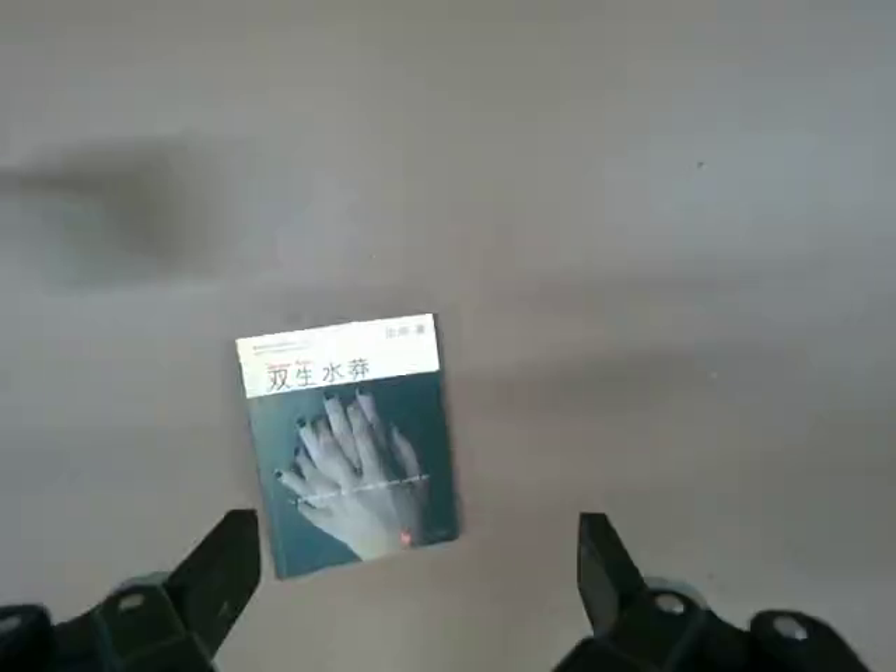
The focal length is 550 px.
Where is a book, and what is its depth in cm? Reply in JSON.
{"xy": [343, 398], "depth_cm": 46.7}
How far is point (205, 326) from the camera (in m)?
0.472
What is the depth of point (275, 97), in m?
0.443
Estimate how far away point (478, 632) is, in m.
0.525
